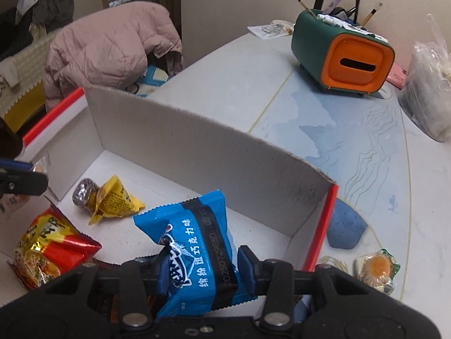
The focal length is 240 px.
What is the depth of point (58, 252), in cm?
18.4
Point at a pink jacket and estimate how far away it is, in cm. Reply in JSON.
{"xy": [103, 48], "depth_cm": 66.0}
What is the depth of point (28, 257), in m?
0.167
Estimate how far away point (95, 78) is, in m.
0.679
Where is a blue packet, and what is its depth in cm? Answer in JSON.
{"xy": [205, 282], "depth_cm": 12.1}
